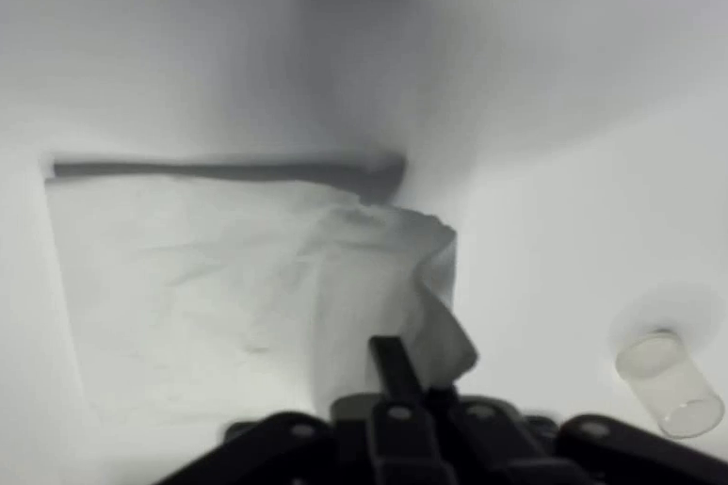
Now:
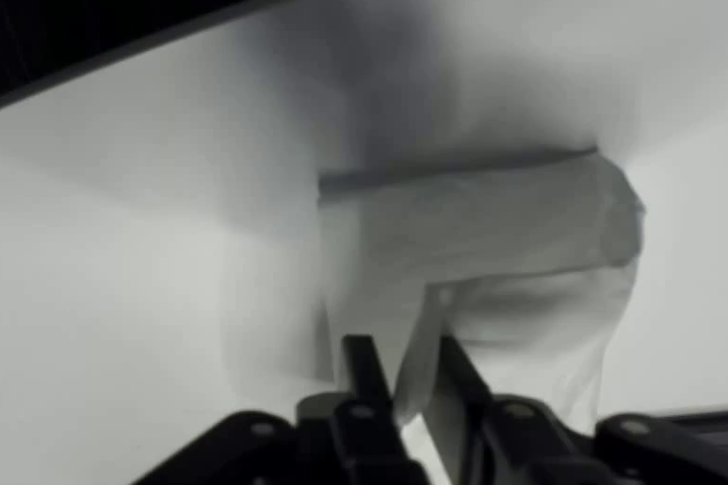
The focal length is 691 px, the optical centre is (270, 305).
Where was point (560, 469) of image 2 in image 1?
on the gripper
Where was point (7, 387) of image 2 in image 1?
out of view
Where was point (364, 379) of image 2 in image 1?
on the gripper
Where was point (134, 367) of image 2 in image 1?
out of view
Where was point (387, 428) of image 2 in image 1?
on the gripper
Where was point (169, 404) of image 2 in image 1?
out of view
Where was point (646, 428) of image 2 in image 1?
on the gripper
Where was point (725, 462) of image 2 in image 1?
on the gripper
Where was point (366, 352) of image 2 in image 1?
on the gripper
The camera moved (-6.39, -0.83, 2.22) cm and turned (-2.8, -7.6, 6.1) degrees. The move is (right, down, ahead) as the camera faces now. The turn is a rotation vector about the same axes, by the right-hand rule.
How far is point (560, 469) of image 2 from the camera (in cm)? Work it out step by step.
Same point in image 1: it moves with the camera, so can't triangulate
Depth by eye ~ 10.2 cm
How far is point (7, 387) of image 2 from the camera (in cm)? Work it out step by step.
Same point in image 1: out of view, so can't triangulate
Depth by eye ~ 24.6 cm
